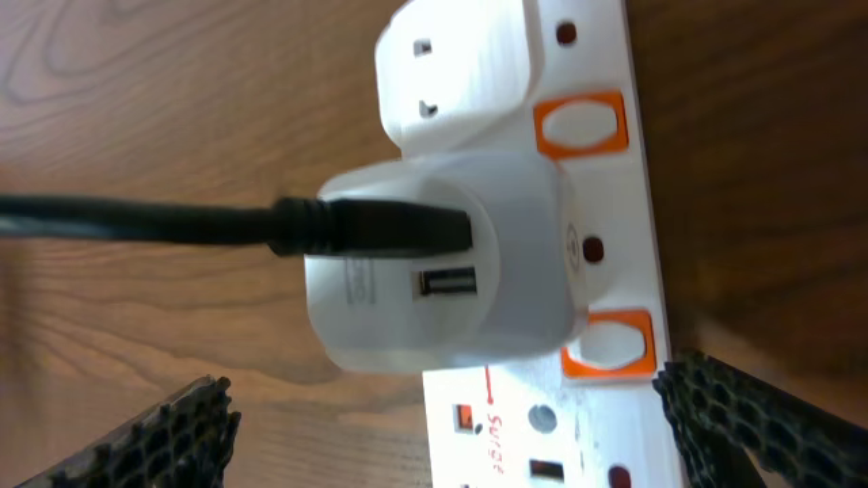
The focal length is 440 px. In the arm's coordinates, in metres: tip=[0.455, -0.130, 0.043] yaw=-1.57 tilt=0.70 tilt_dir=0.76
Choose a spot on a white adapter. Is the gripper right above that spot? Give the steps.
White adapter: at (448, 293)
Spot straight below the gripper: (484, 375)
Gap right in the image ≈ 0.007 m (measured parallel to the ground, though from here the point appears left of the landing spot)
Gap up in the image ≈ 0.024 m
Image right, in the arm's axes = (cos(yaw), sin(yaw)) = (cos(-1.57), sin(-1.57)) = (0.001, -1.000)
Image up, in the arm's axes = (-sin(yaw), cos(yaw)) = (1.000, 0.001)
Move = gap right × image right + gap up × image up = 0.007 × (0.001, -1.000) + 0.024 × (1.000, 0.001) = (0.024, -0.007) m
Goal = tip + move = (0.455, -0.130) + (0.024, -0.007) = (0.479, -0.137) m
Length of the move = √(0.024² + (-0.007)²) = 0.025 m
Lined up (within 0.02 m)? 0.025 ≥ 0.02, so no
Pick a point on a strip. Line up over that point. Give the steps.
Strip: at (570, 441)
Spot straight below the gripper: (484, 375)
Gap right in the image ≈ 0.023 m
Gap up in the image ≈ -0.014 m
Image right, in the arm's axes = (cos(yaw), sin(yaw)) = (cos(-1.57), sin(-1.57)) = (0.001, -1.000)
Image up, in the arm's axes = (-sin(yaw), cos(yaw)) = (1.000, 0.001)
Move = gap right × image right + gap up × image up = 0.023 × (0.001, -1.000) + (-0.014) × (1.000, 0.001) = (-0.014, -0.023) m
Goal = tip + move = (0.455, -0.130) + (-0.014, -0.023) = (0.441, -0.153) m
Length of the move = √((-0.014)² + (-0.023)²) = 0.027 m
Lined up already (within 0.02 m)? 0.027 ≥ 0.02, so no
